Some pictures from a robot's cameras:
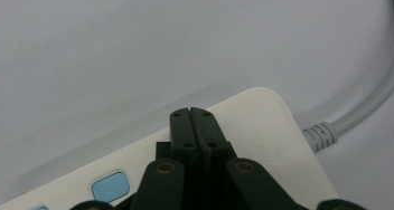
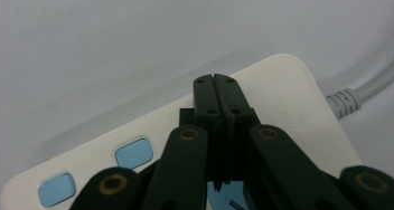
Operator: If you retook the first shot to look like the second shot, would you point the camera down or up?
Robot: down
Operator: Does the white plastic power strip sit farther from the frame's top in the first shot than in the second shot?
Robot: yes
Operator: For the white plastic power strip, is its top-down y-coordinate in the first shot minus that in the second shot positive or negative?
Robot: positive
